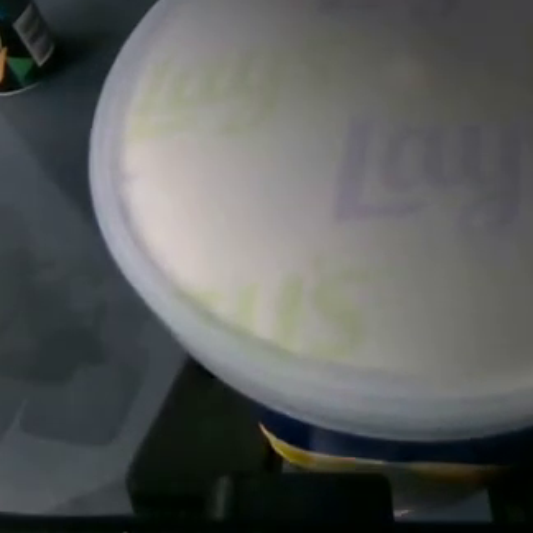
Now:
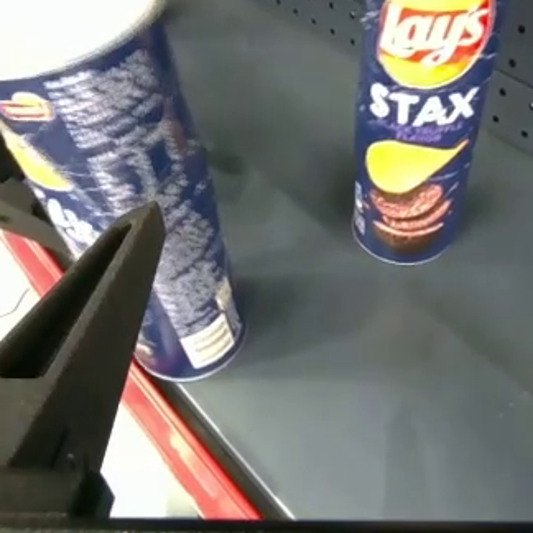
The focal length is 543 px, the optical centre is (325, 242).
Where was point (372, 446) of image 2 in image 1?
out of view
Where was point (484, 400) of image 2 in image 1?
out of view
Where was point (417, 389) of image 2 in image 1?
out of view
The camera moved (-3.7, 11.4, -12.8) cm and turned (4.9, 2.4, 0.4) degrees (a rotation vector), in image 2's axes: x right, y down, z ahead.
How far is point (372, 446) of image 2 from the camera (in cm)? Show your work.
In image 1: out of view, so can't triangulate
Depth by eye ≈ 26.3 cm
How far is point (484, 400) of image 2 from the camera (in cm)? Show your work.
In image 1: out of view, so can't triangulate
Depth by eye ≈ 27.5 cm
